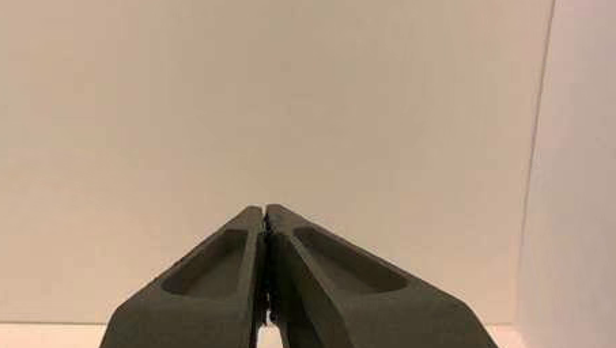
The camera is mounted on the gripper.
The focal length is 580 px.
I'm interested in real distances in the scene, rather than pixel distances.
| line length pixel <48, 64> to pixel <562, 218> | 526 millimetres |
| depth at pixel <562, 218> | 599 millimetres |
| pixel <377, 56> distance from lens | 571 millimetres |
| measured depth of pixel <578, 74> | 558 millimetres |
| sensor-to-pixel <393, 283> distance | 95 millimetres |
